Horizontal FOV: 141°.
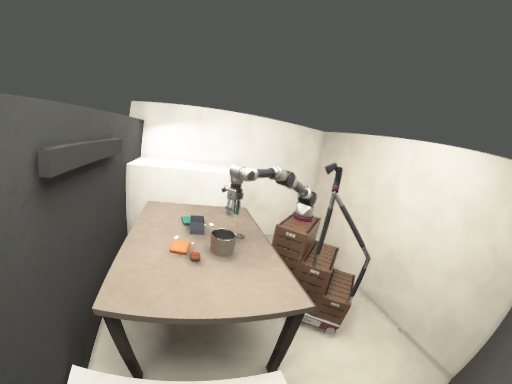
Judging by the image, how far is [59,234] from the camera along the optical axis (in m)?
0.73

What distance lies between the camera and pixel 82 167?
3.211ft

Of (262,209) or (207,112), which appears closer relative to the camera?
(207,112)

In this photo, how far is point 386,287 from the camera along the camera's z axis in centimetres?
175.0

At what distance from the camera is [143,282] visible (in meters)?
0.82

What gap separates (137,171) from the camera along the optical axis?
1965mm

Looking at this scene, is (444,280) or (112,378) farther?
(444,280)

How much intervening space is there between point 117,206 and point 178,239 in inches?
38.07

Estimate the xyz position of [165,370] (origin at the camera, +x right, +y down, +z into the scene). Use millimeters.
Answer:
(-593, 1171, 919)

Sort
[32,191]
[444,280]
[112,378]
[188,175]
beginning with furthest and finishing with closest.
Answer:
[188,175] → [444,280] → [112,378] → [32,191]

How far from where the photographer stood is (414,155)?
160.7cm

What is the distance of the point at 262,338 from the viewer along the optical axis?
137.7 centimetres

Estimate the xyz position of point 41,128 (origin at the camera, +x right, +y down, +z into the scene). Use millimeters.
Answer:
(-921, -273, 522)

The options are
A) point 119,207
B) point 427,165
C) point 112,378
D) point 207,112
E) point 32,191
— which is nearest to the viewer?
point 32,191

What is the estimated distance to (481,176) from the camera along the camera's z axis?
3.051ft

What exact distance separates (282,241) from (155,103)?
230.9 cm

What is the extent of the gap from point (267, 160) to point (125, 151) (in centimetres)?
191.9

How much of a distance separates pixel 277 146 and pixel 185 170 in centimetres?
144.6

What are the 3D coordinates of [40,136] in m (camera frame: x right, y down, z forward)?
(-0.925, -0.238, 0.526)

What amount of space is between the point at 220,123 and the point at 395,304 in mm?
3023

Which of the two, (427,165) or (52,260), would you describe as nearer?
(52,260)

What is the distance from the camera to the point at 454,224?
3.790 feet

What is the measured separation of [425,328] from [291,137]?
2.96m
